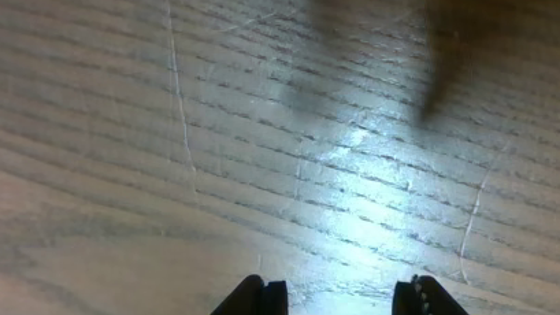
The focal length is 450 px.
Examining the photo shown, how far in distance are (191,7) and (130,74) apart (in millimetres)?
27

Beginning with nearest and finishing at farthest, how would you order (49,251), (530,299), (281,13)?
(281,13) → (530,299) → (49,251)

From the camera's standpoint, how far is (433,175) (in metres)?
0.117

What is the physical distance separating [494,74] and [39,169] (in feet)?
0.447

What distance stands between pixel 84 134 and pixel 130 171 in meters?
0.017

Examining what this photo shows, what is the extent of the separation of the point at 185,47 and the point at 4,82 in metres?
0.056

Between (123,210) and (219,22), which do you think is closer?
(219,22)

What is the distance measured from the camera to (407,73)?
104 mm

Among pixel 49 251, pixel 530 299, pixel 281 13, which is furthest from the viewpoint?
pixel 49 251

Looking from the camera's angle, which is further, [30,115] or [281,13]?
[30,115]

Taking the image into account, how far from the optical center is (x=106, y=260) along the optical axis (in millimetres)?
165

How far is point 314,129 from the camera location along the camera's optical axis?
0.389 feet

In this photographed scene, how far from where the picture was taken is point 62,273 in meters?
0.174

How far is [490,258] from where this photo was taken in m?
0.127

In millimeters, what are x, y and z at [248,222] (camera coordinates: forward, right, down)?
(141, -9, 20)

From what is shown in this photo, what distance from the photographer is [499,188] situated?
114 millimetres

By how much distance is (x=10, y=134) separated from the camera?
0.144 m

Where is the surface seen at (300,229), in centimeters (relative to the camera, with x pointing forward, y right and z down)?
(13.8, 0.7, 2.2)

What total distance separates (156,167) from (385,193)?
0.068 meters

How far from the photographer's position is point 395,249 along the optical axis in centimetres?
13.4

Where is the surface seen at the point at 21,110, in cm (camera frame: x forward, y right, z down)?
(13.8, -7.4, -1.4)

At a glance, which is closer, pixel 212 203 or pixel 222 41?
pixel 222 41

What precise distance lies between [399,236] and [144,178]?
0.258 ft
